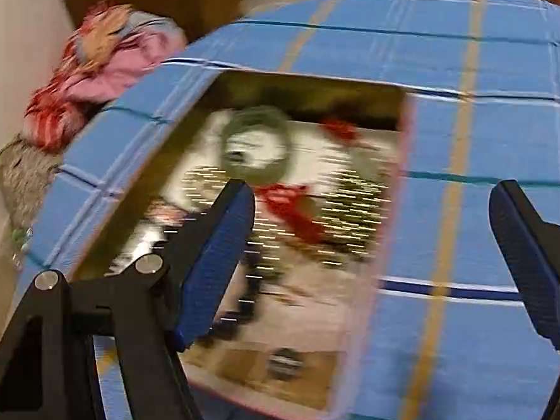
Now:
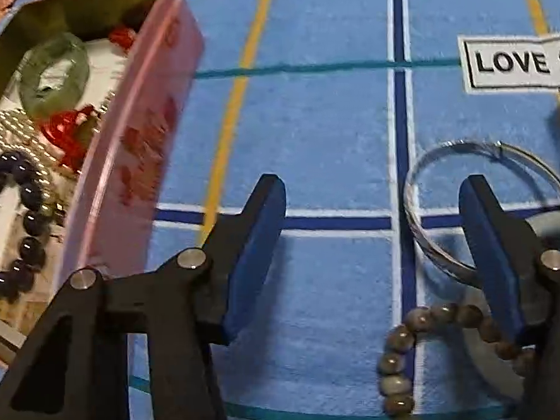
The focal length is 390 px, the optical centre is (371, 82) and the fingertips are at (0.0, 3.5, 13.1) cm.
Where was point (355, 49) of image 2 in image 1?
[539, 171]
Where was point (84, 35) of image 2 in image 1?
[288, 112]
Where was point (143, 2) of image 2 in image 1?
[361, 99]
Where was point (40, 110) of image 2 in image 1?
[245, 175]
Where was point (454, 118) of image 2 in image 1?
out of view
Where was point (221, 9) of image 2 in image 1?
[427, 119]
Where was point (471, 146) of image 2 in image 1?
out of view
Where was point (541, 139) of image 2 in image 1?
out of view
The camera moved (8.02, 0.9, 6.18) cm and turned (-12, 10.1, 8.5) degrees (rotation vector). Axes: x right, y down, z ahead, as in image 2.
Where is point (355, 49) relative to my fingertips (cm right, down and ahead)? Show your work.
In image 1: (539, 171)
Lens distortion: too large to triangulate
Depth ≈ 19.8 cm
Right of the camera = (x - centre x) × depth / focal length = (355 - 371) × 19.8 / 390 = -0.8 cm
Down from the camera = (y - centre y) × depth / focal length = (49 - 82) × 19.8 / 390 = -1.7 cm
From the fingertips = (right, down, depth) - fingertips = (-0.8, -1.7, 19.8) - (0.0, 3.5, 13.1) = (-0.8, -5.2, 6.7) cm
Between the fingers? no
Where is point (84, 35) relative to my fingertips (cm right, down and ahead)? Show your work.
In image 1: (288, 112)
Lens distortion: too large to triangulate
Depth ≈ 20.7 cm
Right of the camera ≈ -19.2 cm
Down from the camera ≈ -3.2 cm
From the fingertips = (right, down, depth) - fingertips = (-19.2, -3.2, 20.7) - (0.0, 3.5, 13.1) = (-19.2, -6.7, 7.6) cm
Between the fingers? no
